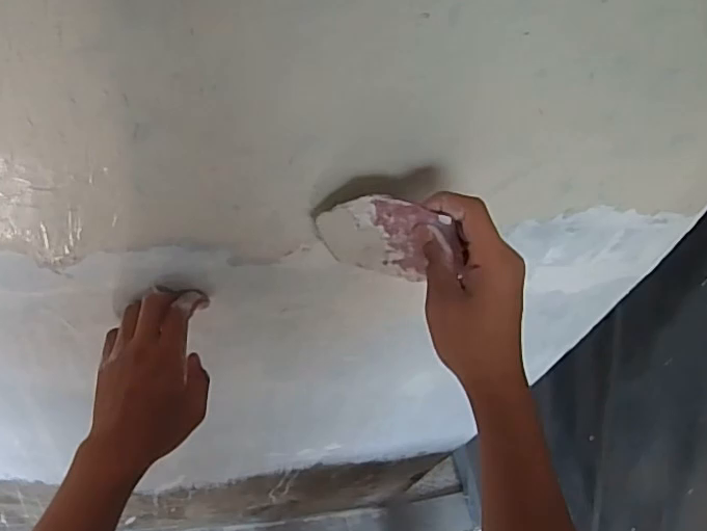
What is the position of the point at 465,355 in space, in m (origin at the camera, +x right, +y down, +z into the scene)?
(0.073, 0.056, 0.403)

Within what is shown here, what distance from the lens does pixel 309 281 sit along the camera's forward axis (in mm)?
528

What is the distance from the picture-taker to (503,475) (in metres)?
0.403

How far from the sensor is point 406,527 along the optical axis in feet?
4.641

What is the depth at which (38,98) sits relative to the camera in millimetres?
315

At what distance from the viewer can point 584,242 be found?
598mm

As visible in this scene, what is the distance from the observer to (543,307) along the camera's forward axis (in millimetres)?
695

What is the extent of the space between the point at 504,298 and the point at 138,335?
0.894ft

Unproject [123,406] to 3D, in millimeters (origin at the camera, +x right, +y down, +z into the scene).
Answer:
(-167, 103, 436)

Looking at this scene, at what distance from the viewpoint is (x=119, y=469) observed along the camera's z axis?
15.85 inches

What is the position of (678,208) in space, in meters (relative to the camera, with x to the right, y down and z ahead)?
(0.337, -0.061, 0.594)

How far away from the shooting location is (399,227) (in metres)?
0.442

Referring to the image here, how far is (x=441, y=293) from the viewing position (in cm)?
40.9
